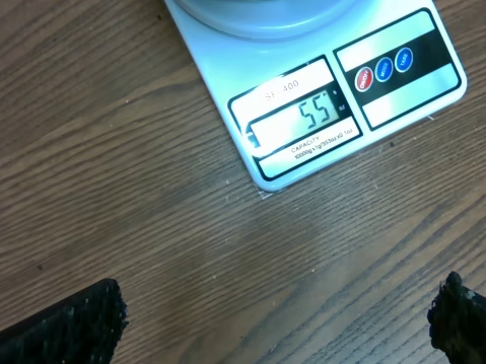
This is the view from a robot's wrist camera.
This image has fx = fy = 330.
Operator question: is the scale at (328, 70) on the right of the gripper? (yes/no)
Yes
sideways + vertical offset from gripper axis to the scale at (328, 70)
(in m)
0.027 meters to the right; 0.045 meters up
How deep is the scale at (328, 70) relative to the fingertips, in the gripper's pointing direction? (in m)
Roughly 0.143 meters
